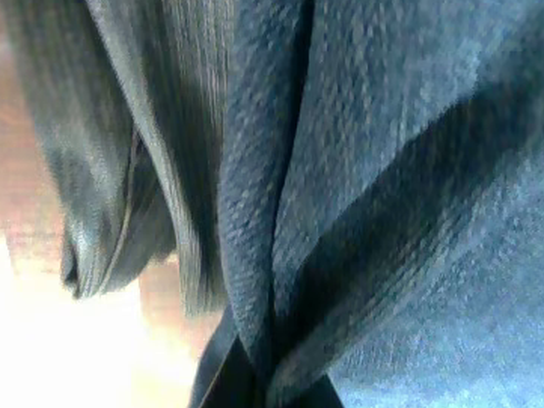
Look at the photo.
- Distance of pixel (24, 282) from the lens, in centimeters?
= 24
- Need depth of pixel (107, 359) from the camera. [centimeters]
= 26
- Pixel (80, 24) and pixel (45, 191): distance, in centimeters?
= 8
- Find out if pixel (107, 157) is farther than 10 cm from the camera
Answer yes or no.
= yes
